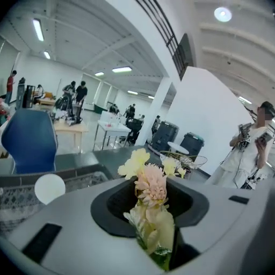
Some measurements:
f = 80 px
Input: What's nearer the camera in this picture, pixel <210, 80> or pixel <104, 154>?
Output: Pixel <104, 154>, I think.
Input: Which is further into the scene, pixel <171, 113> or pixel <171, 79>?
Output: The farther one is pixel <171, 113>.
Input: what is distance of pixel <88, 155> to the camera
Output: It's about 4.6 ft away.
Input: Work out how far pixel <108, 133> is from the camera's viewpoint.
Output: Approximately 5.6 ft.
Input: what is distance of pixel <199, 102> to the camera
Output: Maybe 7.5 ft.
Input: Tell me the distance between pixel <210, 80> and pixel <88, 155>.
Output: 14.4 ft
